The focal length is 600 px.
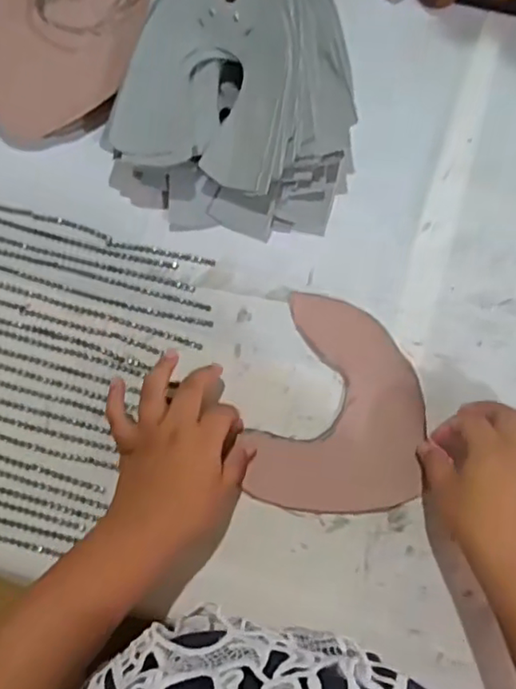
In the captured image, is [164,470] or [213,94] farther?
[213,94]

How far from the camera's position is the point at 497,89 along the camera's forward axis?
549mm

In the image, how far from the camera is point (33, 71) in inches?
21.12

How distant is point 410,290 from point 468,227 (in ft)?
0.251

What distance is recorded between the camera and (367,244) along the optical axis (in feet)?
1.676

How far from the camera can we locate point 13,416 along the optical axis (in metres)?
0.469

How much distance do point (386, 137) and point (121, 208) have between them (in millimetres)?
236

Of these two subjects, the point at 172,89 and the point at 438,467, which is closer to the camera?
the point at 438,467

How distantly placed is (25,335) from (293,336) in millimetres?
218

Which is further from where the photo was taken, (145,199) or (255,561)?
(145,199)

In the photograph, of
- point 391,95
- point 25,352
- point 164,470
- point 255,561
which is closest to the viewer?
point 164,470

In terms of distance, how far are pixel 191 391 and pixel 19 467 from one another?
0.153 m

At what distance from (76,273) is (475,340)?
13.07 inches

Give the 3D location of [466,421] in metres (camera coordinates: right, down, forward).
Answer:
(0.148, 0.055, 0.428)

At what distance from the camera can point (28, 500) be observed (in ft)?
1.470

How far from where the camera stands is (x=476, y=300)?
499mm

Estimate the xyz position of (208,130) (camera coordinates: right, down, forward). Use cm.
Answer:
(-4.1, -17.4, 50.7)

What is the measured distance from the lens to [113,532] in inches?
14.75

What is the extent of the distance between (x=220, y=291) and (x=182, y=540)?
0.206 metres

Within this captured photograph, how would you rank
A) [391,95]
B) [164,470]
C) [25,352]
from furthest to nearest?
[391,95] > [25,352] > [164,470]

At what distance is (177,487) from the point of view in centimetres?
39.1

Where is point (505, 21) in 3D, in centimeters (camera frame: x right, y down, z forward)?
(22.1, -28.7, 56.3)

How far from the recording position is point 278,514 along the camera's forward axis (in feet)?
1.479
